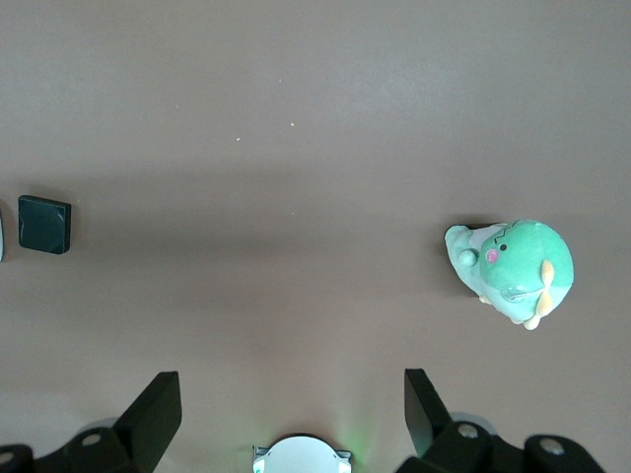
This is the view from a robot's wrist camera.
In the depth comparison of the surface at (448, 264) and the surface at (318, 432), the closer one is the surface at (448, 264).
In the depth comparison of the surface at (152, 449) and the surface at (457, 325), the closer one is the surface at (152, 449).
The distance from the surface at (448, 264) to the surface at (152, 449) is five hundred fifty-eight millimetres.
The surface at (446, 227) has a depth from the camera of five hundred ninety-seven millimetres.
